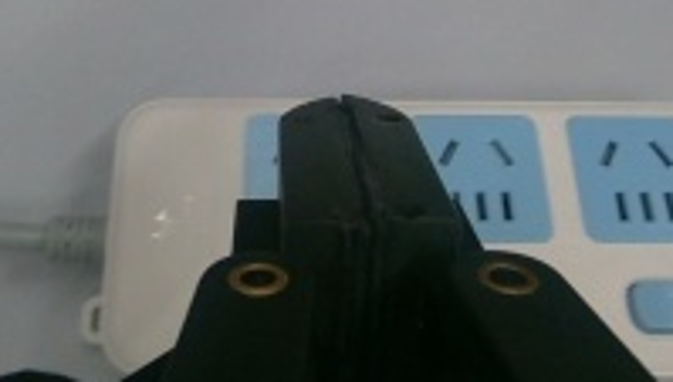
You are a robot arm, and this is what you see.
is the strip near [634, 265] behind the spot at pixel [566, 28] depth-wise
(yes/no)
no
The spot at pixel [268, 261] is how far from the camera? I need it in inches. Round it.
3 in
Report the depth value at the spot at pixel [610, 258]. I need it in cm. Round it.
19 cm
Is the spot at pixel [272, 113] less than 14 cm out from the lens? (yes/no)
no
